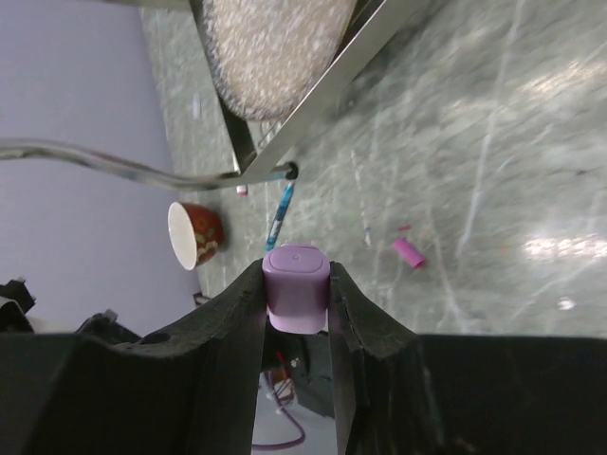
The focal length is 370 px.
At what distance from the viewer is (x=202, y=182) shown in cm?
37.5

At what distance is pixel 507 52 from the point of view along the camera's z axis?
247mm

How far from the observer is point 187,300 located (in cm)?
80.0

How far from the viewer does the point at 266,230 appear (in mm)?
534

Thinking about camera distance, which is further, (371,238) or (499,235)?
(371,238)

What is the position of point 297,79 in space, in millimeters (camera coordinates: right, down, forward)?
(-12, -131, 332)

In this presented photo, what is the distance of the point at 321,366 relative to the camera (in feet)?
1.605

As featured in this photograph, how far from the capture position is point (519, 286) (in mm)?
274

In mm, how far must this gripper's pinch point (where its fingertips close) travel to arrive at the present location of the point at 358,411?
92

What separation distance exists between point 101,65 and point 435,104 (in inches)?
27.30

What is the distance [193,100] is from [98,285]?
39.1 cm

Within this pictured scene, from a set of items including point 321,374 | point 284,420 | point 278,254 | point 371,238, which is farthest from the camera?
point 284,420

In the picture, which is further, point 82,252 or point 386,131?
point 82,252

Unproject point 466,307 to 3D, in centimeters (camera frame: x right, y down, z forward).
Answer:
(13.1, 6.9, 31.2)

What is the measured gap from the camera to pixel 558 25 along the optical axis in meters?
0.223

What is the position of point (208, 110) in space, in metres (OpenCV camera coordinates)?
(-0.163, -0.184, 0.592)

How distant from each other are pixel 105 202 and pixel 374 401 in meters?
0.778

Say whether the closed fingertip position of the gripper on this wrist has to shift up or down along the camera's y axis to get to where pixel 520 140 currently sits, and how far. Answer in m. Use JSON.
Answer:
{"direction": "up", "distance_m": 0.076}

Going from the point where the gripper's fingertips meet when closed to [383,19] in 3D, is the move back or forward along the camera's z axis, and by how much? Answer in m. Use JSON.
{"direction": "forward", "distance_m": 0.096}

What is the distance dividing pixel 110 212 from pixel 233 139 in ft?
1.419

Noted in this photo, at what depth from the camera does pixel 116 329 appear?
0.251 metres

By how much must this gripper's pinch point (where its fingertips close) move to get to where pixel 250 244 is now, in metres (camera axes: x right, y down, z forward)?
(-0.087, 0.010, 0.429)

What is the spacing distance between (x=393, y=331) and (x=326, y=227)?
350 millimetres

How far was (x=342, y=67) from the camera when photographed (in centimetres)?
27.9

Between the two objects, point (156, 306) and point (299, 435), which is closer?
point (299, 435)

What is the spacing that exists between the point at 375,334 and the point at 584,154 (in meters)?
0.224

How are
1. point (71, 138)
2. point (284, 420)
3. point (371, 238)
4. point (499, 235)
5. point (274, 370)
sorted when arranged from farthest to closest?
point (71, 138) > point (284, 420) > point (274, 370) > point (371, 238) > point (499, 235)
